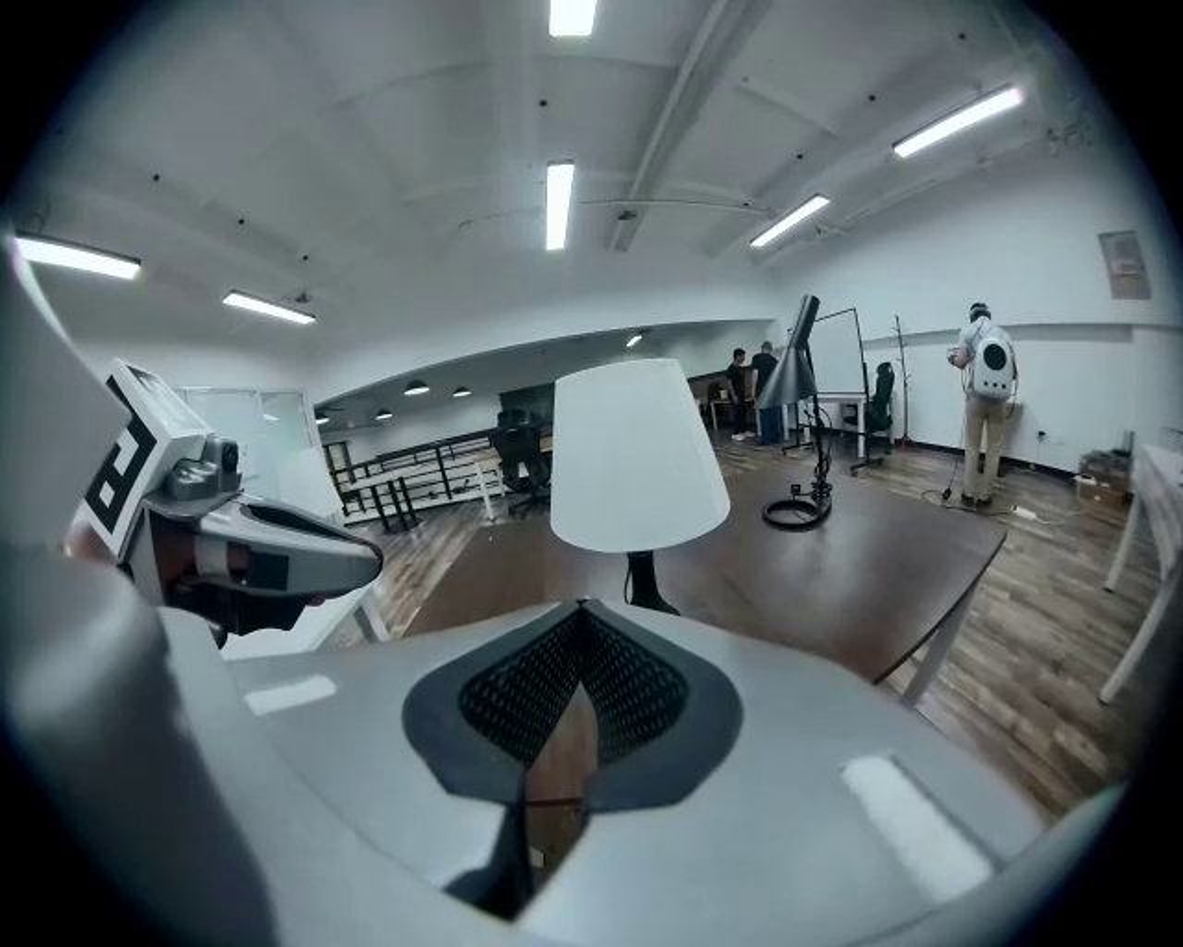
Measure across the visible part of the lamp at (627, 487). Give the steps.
Physical size ≈ 17.4 cm
Edge pixels: (551, 487), (725, 487)
Size in pixels = 725 - 551 = 174 px
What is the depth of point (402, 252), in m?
2.437
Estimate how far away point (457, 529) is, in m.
2.918
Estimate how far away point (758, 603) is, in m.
0.353
